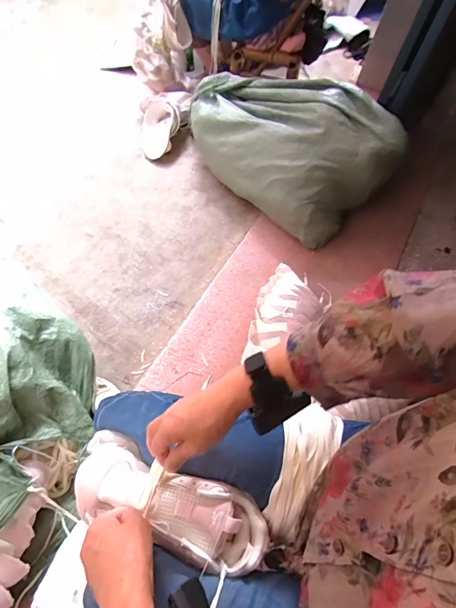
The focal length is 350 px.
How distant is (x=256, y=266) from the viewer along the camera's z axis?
116.4 cm

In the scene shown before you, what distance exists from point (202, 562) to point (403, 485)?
24.4 centimetres

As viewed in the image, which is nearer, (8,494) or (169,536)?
(169,536)

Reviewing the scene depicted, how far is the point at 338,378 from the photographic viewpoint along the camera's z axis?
0.326 meters

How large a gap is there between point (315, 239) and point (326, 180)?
0.189 metres

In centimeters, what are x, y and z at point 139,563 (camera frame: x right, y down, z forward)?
(-7.8, 22.9, 31.0)

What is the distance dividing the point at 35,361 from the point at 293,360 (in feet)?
2.100

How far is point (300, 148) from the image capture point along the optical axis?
106.4 cm

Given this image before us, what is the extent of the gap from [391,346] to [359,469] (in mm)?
137

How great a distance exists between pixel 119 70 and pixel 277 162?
1225 millimetres

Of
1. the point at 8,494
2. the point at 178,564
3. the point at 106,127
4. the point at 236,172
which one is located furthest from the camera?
the point at 106,127

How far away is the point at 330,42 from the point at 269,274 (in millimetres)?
1849

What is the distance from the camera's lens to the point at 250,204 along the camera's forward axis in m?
1.308

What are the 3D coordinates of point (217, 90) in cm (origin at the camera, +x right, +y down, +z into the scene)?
(-3.8, -75.9, 125.3)

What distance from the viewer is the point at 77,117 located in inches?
64.96

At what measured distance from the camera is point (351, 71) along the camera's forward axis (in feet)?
6.959

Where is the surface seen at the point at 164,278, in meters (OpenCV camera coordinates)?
(-0.204, -0.081, 1.126)

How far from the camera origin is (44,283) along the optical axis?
1111 millimetres

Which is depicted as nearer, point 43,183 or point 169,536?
point 169,536

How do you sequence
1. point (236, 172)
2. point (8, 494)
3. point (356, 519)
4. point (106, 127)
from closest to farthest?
point (356, 519), point (8, 494), point (236, 172), point (106, 127)

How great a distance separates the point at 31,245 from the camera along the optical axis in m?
1.198

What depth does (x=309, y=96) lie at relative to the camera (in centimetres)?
109.4

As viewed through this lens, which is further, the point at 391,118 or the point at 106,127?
the point at 106,127
